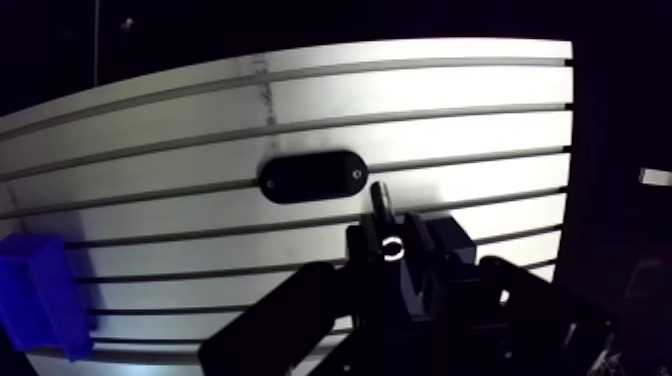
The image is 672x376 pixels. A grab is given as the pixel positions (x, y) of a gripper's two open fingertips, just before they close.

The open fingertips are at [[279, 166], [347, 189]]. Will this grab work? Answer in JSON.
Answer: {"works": false, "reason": "too_narrow"}

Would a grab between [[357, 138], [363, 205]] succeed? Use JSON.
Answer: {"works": false, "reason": "slips"}

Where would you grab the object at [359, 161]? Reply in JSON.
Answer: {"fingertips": [[309, 143], [317, 210]]}

